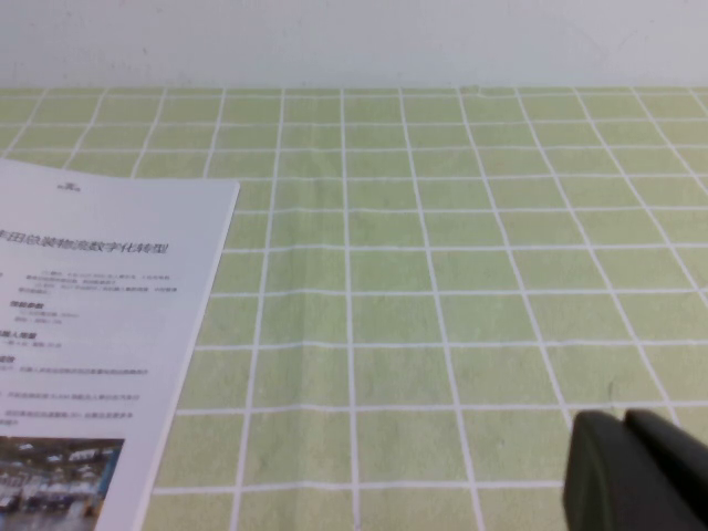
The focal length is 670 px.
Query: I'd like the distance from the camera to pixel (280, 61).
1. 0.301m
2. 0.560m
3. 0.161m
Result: 2.
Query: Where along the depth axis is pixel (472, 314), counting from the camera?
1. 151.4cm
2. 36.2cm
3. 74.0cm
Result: 2.
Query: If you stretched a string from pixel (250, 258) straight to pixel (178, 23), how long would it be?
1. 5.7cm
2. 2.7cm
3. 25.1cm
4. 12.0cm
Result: 3.
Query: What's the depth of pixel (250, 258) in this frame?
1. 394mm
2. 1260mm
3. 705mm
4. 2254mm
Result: 1.
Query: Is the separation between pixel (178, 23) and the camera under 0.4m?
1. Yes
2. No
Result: 2.
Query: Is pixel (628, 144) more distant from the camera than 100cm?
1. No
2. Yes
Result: 1.
